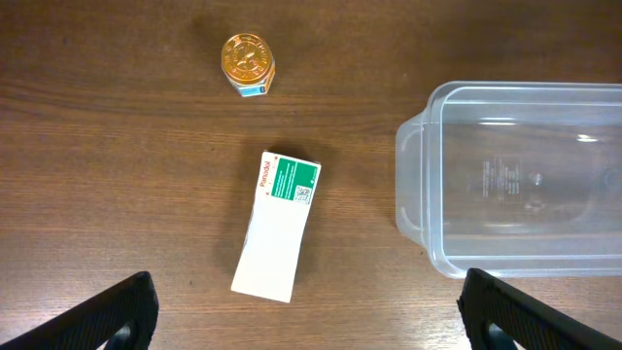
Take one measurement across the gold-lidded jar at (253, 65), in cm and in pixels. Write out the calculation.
Physical size: about 4.1 cm
Opposite edges: (222, 65), (274, 65)
Apparent size = 274 - 222 = 52 px
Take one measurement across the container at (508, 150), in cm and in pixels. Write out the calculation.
Physical size: about 13.7 cm
Opposite edges: (509, 83), (509, 276)
Apparent size = 276 - 83 = 193 px
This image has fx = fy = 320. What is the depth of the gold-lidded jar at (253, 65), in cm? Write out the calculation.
Depth = focal length * physical size / apparent size = 320 * 4.1 / 52 = 25.2 cm
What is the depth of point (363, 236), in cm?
30.3
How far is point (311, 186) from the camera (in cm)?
27.0
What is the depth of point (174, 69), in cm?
29.3
